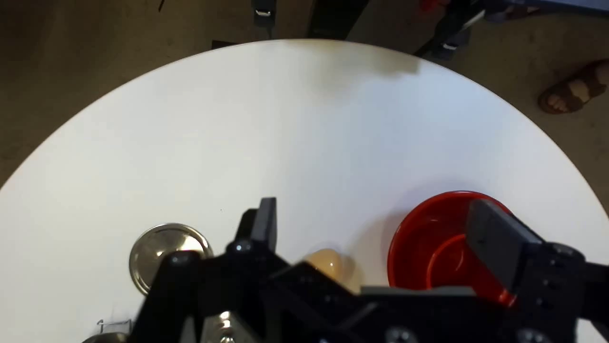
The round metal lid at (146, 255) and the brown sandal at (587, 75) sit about 141 centimetres from each other.
